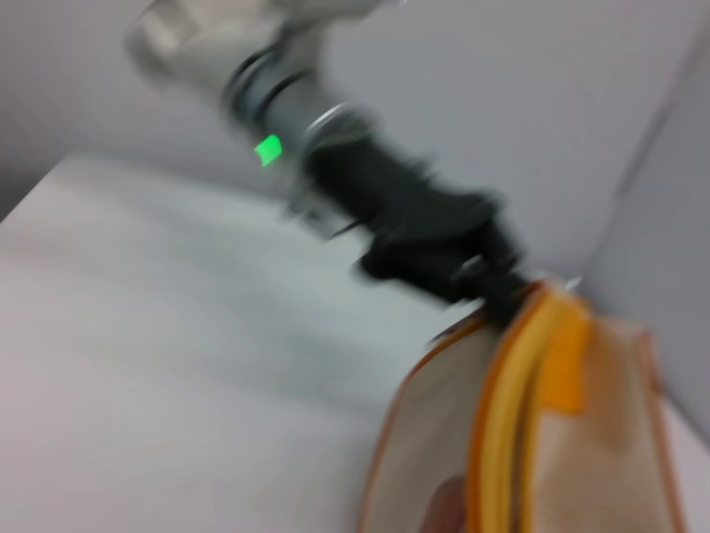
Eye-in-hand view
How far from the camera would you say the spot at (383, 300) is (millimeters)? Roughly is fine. 724 millimetres
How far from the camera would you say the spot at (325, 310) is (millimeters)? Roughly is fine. 663 millimetres
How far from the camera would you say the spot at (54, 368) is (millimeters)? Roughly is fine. 474 millimetres
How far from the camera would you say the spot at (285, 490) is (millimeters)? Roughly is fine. 444 millimetres
